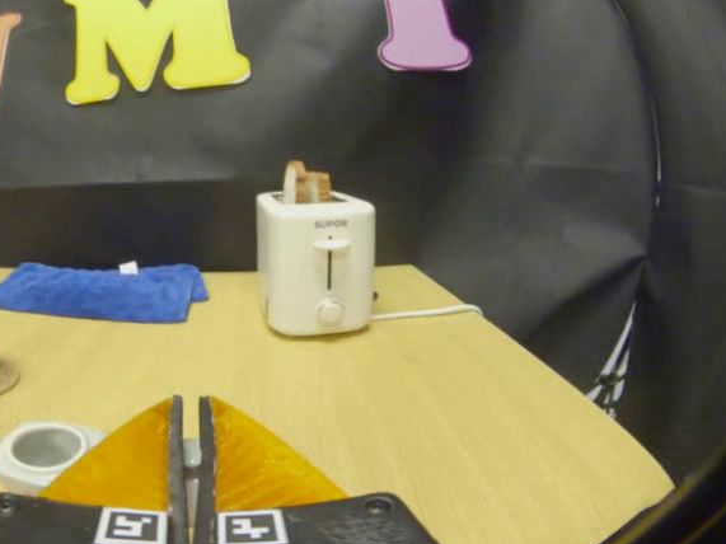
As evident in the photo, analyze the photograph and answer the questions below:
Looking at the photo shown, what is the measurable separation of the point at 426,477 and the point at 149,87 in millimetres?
701

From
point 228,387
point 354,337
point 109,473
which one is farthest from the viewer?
point 354,337

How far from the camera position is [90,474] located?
7.6 centimetres

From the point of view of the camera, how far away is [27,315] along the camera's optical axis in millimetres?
396

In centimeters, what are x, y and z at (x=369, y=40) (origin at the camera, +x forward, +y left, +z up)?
(53.6, -4.4, 39.1)

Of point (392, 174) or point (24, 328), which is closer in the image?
point (24, 328)

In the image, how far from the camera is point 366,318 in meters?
0.468

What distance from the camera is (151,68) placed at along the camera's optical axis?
52.6 cm

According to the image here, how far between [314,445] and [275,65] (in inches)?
22.99

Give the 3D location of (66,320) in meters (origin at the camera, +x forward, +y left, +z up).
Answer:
(0.408, 0.360, -0.083)

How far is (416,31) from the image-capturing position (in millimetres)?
524

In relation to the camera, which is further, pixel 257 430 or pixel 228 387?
pixel 228 387

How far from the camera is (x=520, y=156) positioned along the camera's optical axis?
622 millimetres

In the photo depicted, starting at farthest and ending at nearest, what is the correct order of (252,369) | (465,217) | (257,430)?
(465,217)
(252,369)
(257,430)

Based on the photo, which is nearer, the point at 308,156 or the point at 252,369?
the point at 252,369

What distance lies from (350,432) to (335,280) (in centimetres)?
19.5

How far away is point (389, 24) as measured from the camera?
1.716 feet

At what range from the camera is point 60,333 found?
0.375 m

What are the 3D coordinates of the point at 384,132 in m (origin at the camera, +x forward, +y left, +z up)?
(0.604, -0.046, 0.238)

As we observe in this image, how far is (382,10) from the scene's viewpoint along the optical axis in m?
0.516

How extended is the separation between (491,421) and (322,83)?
1.800 feet

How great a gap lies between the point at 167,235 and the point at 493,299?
58.1 cm

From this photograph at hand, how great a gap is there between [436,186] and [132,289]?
50.7cm
